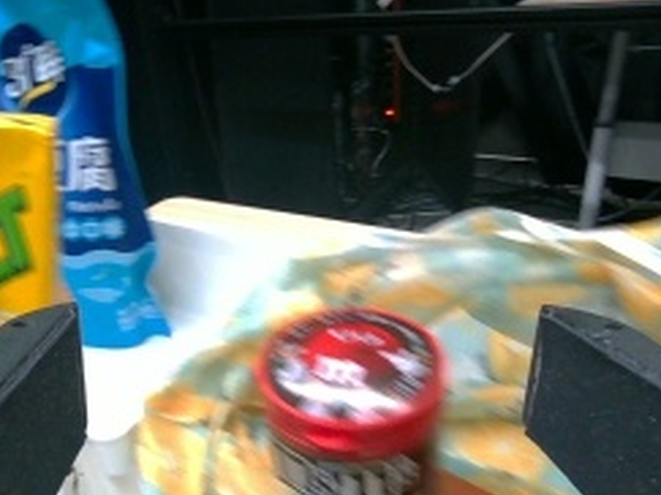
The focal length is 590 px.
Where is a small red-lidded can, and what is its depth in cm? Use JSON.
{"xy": [352, 365], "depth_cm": 19.7}
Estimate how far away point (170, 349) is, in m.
0.444
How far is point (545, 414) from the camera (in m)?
0.091
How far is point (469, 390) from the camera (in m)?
0.327
